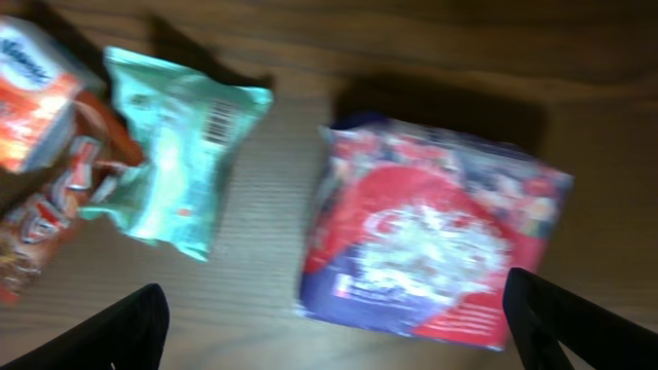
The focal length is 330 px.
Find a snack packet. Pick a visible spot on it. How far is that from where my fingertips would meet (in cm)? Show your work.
Where the fingertips would meet: pixel (325, 306), depth ≈ 9.5 cm
Snack packet: pixel (44, 77), depth ≈ 18.0 cm
Ahead = object depth - fingertip depth = 18.0 - 9.5 = 8.5 cm
Right of the fingertips ≈ -15.3 cm
Down from the fingertips ≈ -9.3 cm
Total distance = √(ahead² + right² + down²) = √(8.5² + (-15.3)² + (-9.3)²) = 19.8 cm
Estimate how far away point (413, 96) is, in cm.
21.0
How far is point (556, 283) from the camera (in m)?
0.252
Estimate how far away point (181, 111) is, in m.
0.176
